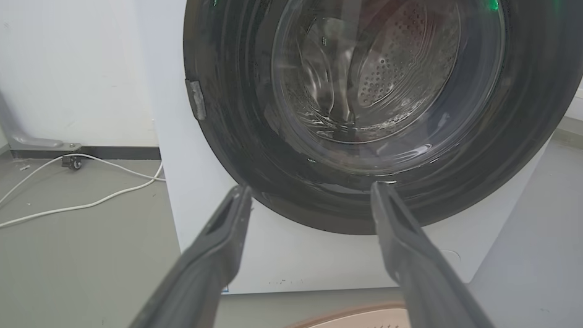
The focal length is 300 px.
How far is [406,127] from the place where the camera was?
482mm

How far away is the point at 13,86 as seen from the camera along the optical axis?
1001 millimetres

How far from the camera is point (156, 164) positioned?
113.2 centimetres

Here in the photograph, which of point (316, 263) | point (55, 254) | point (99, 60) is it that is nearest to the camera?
point (316, 263)

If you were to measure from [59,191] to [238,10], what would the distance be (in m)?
0.96

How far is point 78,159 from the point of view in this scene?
43.74 inches

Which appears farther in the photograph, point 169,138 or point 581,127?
point 581,127

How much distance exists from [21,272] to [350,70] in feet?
2.83

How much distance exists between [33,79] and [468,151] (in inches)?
48.70

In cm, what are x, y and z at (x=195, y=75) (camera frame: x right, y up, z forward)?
(-11.2, 10.5, 37.1)

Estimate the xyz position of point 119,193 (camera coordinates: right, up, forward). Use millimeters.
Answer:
(-537, -92, 985)

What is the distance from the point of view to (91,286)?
0.69 m

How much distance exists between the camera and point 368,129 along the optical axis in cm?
49.0

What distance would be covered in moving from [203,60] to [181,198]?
0.776ft

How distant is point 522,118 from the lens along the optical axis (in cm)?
40.0

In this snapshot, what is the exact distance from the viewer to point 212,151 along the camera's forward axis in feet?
1.50

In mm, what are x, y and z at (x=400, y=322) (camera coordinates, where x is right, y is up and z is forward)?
(184, -266, 484)

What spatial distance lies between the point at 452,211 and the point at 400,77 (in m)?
0.23

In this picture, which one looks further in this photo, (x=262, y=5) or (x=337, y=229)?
(x=337, y=229)

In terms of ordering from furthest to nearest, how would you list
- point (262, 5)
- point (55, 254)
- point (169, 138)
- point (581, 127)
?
point (581, 127) → point (55, 254) → point (169, 138) → point (262, 5)

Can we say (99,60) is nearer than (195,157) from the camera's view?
No

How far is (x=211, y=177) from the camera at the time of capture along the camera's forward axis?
0.48 m

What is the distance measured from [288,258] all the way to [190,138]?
297 millimetres
